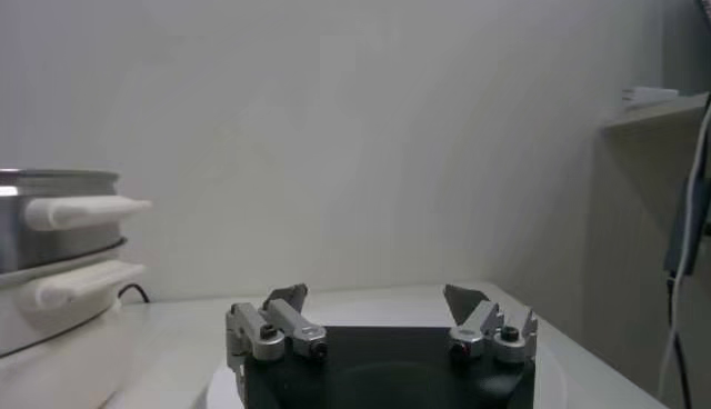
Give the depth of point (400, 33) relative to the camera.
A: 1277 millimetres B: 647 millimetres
B
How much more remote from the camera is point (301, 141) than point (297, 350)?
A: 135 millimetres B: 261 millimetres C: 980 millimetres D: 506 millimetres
D
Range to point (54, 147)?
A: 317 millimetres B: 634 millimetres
B
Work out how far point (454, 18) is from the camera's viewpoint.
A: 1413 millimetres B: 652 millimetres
B
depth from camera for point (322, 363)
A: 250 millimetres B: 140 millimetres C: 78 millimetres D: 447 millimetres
B
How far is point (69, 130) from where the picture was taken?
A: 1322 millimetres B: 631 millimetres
B
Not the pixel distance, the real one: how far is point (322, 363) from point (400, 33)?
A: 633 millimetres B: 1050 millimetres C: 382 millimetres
A
